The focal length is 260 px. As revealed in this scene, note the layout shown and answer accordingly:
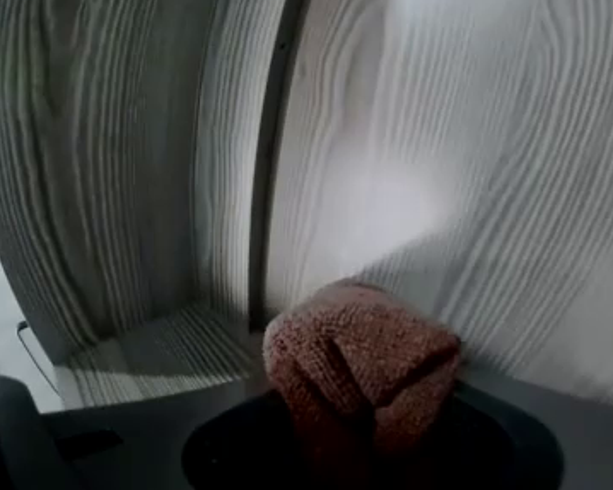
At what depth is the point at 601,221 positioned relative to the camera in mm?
44

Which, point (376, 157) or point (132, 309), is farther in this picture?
point (132, 309)

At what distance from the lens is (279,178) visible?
0.428 feet

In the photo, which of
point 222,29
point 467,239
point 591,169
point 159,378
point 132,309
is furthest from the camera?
point 132,309

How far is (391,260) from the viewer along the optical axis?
99 mm

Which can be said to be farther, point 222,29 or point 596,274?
point 222,29

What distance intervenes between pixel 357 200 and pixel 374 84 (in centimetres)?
4.6

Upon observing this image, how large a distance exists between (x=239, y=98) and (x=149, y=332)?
161 millimetres

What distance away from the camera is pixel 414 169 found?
8.3cm

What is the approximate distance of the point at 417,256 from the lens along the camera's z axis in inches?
3.59

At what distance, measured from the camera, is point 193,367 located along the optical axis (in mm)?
155

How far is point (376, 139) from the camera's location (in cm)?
9.0

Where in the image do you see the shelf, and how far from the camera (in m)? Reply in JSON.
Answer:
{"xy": [588, 151], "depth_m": 0.043}

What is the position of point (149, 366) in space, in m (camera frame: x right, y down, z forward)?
(-0.101, 0.075, 0.150)

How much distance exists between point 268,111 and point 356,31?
0.177 ft

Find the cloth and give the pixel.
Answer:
(361,362)

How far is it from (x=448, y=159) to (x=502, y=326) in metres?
0.064

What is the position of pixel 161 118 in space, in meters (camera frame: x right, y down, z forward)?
(-0.084, -0.069, 0.133)

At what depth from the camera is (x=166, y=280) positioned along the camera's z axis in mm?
176
